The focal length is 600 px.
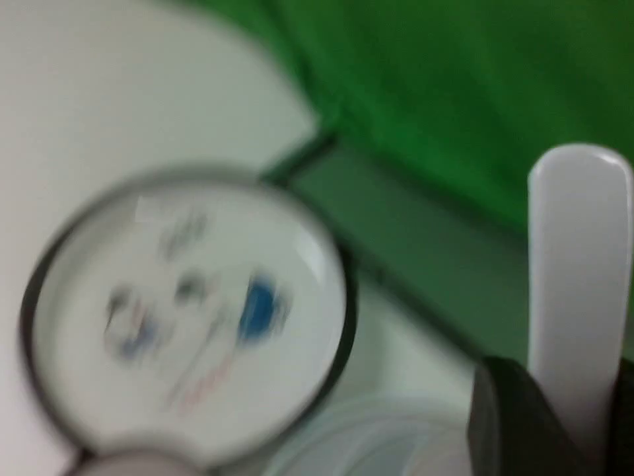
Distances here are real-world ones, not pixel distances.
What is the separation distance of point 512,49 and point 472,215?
4.52 inches

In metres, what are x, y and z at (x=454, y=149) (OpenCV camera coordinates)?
(0.094, -0.060, 0.409)

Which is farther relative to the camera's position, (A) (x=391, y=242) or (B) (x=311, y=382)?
(A) (x=391, y=242)

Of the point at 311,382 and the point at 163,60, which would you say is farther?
the point at 163,60

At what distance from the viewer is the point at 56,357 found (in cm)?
31.7

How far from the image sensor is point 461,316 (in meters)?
0.344

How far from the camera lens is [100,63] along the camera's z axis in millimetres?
442

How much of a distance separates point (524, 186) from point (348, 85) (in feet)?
0.477

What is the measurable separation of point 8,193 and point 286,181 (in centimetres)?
17.1

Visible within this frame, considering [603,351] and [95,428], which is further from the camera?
[95,428]

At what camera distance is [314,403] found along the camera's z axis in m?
0.300

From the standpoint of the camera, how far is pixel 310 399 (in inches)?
11.80

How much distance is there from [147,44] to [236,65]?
69 millimetres

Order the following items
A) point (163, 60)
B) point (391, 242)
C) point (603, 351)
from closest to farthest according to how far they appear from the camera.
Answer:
point (603, 351), point (391, 242), point (163, 60)

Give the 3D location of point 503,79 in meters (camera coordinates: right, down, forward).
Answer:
(0.127, -0.108, 0.408)

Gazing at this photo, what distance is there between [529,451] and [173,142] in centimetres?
36.1

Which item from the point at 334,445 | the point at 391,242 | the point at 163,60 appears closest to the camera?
the point at 334,445

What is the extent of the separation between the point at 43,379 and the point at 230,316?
0.099 metres

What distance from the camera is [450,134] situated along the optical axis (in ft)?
1.359

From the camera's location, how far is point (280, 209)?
373 millimetres

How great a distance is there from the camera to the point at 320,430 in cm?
29.2

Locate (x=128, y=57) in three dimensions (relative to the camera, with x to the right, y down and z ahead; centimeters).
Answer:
(-13.8, -13.2, 44.7)

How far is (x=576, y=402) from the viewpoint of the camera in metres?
0.102
